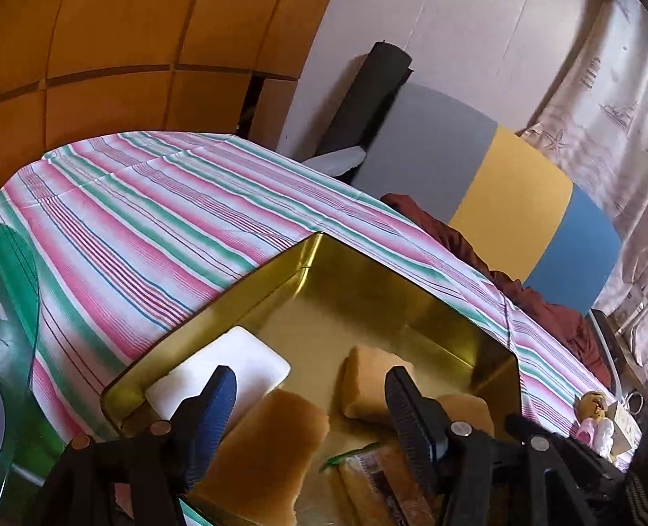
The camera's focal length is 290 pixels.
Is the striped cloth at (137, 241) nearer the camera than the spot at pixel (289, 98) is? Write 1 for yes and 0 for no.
1
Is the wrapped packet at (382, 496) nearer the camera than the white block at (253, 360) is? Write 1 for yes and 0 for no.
1
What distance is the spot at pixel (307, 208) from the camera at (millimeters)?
470 millimeters
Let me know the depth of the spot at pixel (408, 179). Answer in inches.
38.9 inches
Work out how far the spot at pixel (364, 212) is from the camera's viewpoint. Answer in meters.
0.522 meters
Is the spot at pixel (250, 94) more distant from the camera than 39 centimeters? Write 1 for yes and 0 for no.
1
